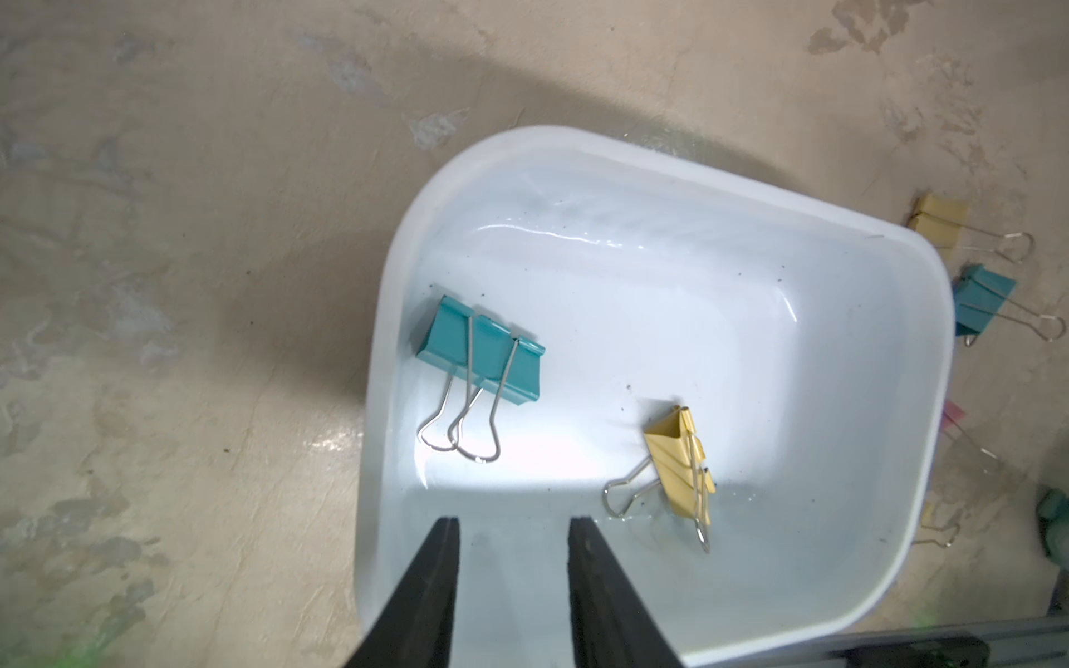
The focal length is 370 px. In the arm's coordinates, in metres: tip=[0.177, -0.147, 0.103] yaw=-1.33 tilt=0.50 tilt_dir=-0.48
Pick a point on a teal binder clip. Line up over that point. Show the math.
Teal binder clip: at (482, 362)
Where the gripper would land: (458, 429)
Error right in the picture ≈ 0.008 m
Error up in the picture ≈ 0.031 m
Picture right, in the arm's axes = (cos(yaw), sin(yaw)) = (cos(-1.33), sin(-1.33)) = (0.238, -0.971)
Picture up, in the arm's axes = (-sin(yaw), cos(yaw)) = (0.971, 0.238)
Move = error right × picture right + error up × picture up = 0.008 × (0.238, -0.971) + 0.031 × (0.971, 0.238) = (0.032, 0.000) m
New position = tip + move = (0.177, -0.147) + (0.032, 0.000) = (0.209, -0.147) m
Length of the move = √(0.032² + 0.000²) = 0.032 m
Lined up before the move (within 0.02 m)? 0.032 ≥ 0.02, so no
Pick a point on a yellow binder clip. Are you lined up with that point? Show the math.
Yellow binder clip: at (682, 463)
Where the gripper would land: (458, 429)
Error right in the picture ≈ 0.110 m
Error up in the picture ≈ -0.025 m
Picture right, in the arm's axes = (cos(yaw), sin(yaw)) = (cos(-1.33), sin(-1.33)) = (0.238, -0.971)
Picture up, in the arm's axes = (-sin(yaw), cos(yaw)) = (0.971, 0.238)
Move = error right × picture right + error up × picture up = 0.110 × (0.238, -0.971) + (-0.025) × (0.971, 0.238) = (0.002, -0.113) m
New position = tip + move = (0.177, -0.147) + (0.002, -0.113) = (0.179, -0.260) m
Length of the move = √(0.002² + (-0.113)²) = 0.113 m
Lined up (within 0.02 m)? 0.113 ≥ 0.02, so no
